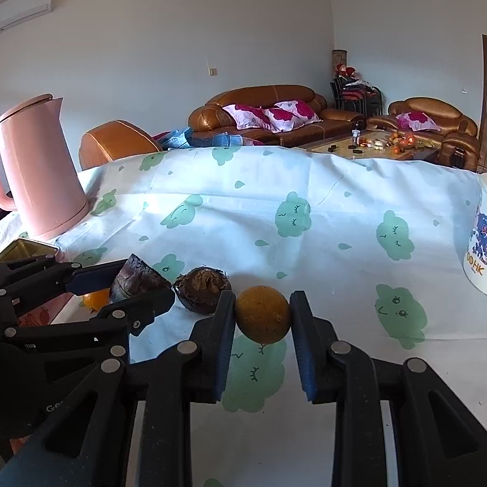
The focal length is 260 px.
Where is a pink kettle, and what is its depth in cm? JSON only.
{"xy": [48, 195], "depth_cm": 29.7}
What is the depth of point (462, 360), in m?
0.126
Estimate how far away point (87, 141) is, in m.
1.199
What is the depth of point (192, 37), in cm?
211.8
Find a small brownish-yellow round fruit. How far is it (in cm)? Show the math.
Position in the image: (261, 307)
Opposite edges: (262, 285), (262, 344)
Size in pixels = 344 - 285 = 59 px
Real size ~ 2.6 cm
Distance = focal length * real size / size in pixels = 260 * 2.6 / 59 = 11.5 cm
